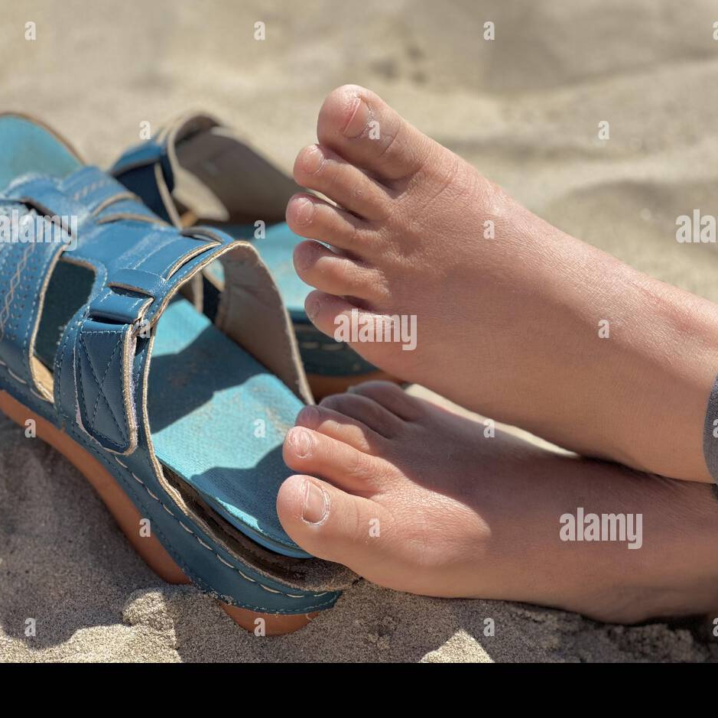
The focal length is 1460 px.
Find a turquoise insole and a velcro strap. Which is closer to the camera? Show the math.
Turquoise insole: pixel (186, 361), depth: about 56.2 cm
Velcro strap: pixel (123, 333), depth: about 48.1 cm
Comparison: 48.1 < 56.2
Closer to the camera: velcro strap
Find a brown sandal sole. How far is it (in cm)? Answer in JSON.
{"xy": [97, 480], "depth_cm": 52.7}
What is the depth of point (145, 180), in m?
0.615
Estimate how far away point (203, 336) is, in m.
0.576
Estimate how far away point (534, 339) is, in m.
0.510
